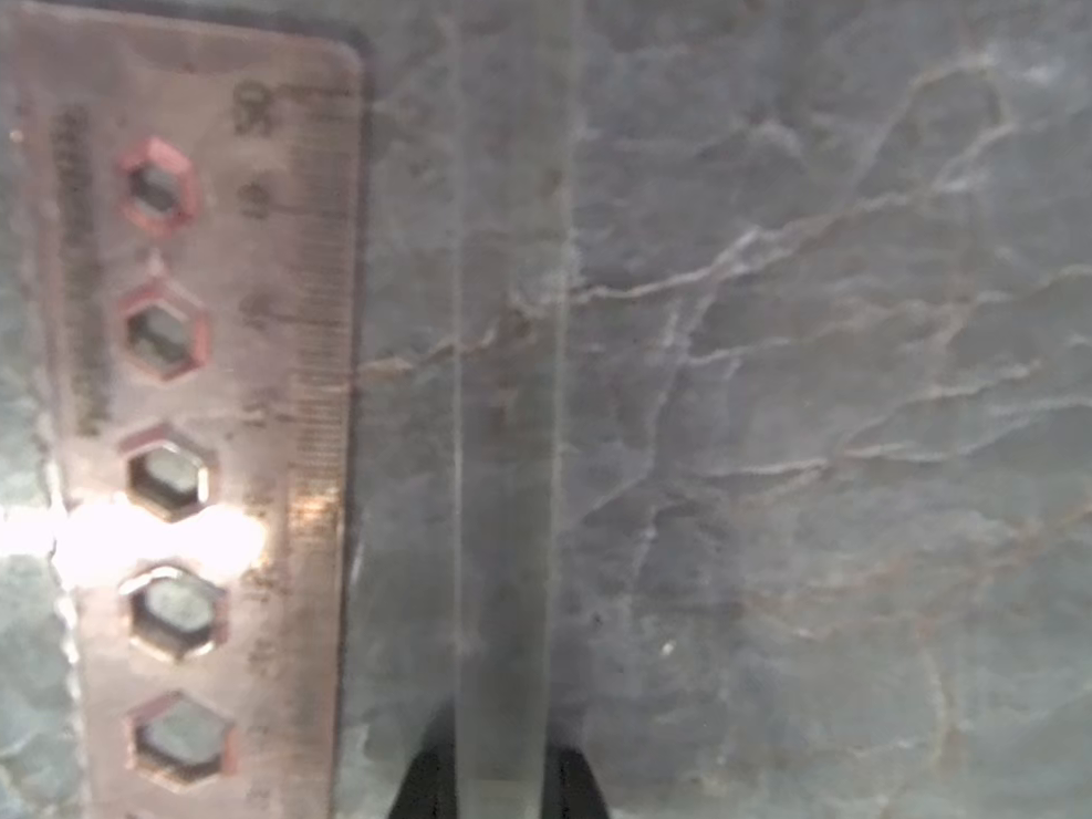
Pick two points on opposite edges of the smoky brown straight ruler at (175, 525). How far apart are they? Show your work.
Actual span ≈ 3.3 cm
Edge pixels: (57, 538), (343, 507)
Span in the image = √((343 − 57)² + (538 − 507)²) = 288 px
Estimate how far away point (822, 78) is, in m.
0.07
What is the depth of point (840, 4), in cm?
7.1
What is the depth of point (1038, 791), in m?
0.11
